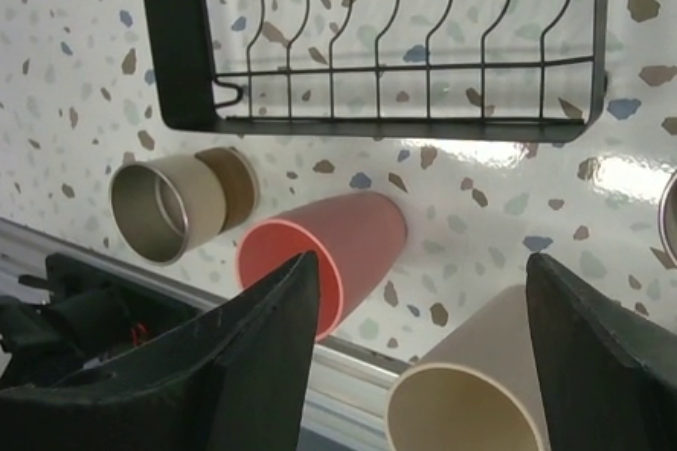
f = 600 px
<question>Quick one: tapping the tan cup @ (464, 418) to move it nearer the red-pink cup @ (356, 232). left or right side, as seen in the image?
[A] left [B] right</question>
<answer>B</answer>
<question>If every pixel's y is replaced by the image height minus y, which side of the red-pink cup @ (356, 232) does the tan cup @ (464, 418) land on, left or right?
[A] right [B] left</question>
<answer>A</answer>
